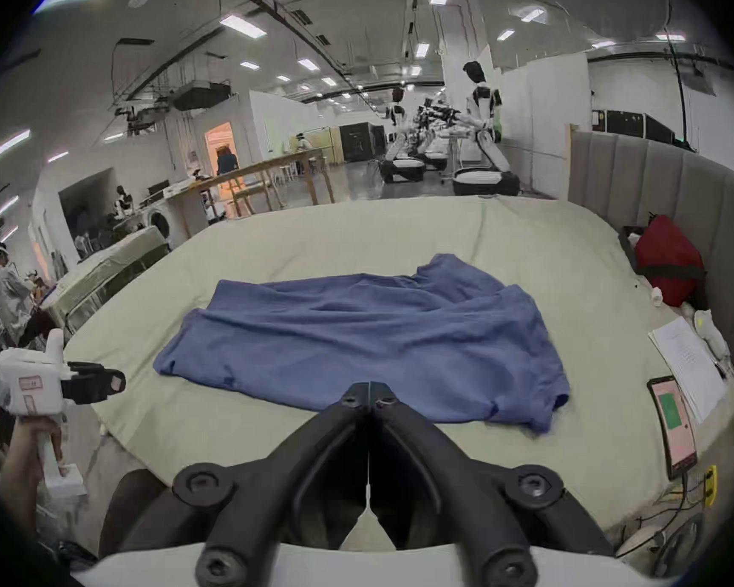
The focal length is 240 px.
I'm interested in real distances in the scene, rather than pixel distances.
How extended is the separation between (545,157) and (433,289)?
3061 millimetres

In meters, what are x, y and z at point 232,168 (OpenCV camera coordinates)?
(-1.491, -1.362, 2.162)

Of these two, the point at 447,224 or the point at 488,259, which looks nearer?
the point at 488,259

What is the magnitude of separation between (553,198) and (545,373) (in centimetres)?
301.0

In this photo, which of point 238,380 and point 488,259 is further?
point 488,259

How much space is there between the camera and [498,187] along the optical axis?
199.0cm

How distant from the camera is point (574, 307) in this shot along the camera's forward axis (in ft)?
1.072

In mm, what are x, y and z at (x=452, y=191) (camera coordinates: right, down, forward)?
(1113, -1325, 2828)

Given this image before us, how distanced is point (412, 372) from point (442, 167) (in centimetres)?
484.3

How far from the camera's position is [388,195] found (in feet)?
10.028

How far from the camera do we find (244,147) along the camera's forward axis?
18.389 ft

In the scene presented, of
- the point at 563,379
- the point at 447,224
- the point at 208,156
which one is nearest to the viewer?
the point at 563,379

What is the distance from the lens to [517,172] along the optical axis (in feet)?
8.957

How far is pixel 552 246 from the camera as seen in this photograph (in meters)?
0.505

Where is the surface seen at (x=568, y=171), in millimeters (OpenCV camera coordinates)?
(944, -555, 764)

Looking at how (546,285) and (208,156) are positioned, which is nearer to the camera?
(546,285)

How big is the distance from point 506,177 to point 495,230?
1.917 metres

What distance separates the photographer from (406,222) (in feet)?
2.462

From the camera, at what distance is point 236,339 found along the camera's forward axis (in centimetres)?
37.7

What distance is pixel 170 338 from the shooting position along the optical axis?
40.7 centimetres

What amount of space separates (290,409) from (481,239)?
0.584m

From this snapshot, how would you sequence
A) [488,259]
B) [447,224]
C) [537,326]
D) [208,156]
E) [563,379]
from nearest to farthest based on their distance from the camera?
1. [563,379]
2. [537,326]
3. [488,259]
4. [447,224]
5. [208,156]

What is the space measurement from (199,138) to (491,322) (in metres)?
8.771
